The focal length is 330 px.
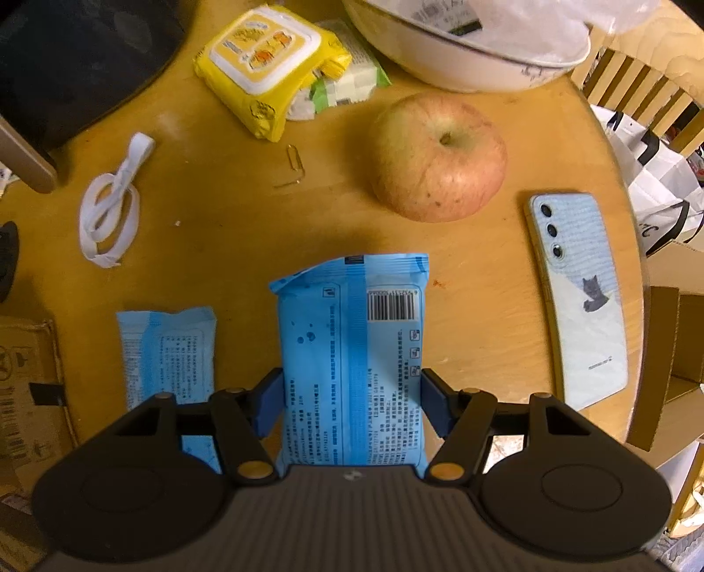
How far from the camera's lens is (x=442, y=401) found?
99 millimetres

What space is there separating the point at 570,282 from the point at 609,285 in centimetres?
4.6

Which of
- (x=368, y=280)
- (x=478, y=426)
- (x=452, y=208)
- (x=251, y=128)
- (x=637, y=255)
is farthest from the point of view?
(x=637, y=255)

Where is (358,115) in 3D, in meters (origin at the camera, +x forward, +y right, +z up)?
(0.215, -0.001, 0.134)

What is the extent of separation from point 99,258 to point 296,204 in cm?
15.5

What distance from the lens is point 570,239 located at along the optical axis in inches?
8.00

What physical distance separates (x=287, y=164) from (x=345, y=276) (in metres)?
0.127

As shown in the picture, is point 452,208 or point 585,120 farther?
point 585,120

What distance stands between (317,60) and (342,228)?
113mm

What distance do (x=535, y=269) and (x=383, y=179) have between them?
0.130 metres

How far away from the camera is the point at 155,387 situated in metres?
0.169

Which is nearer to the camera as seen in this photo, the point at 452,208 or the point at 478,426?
the point at 478,426

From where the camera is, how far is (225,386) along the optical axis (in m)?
0.192

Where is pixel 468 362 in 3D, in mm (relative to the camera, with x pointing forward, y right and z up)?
(201, 71, -43)

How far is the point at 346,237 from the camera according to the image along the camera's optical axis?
0.205 m

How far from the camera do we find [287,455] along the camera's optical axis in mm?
122

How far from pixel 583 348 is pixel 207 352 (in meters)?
0.255

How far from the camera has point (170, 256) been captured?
0.199 meters

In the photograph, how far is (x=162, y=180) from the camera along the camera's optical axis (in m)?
0.205

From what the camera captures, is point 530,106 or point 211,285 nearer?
point 211,285

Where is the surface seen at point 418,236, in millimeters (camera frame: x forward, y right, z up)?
(207, 38, 38)

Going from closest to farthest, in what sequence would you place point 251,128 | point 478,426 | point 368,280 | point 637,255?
point 478,426 → point 368,280 → point 251,128 → point 637,255

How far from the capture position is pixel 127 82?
0.183 m
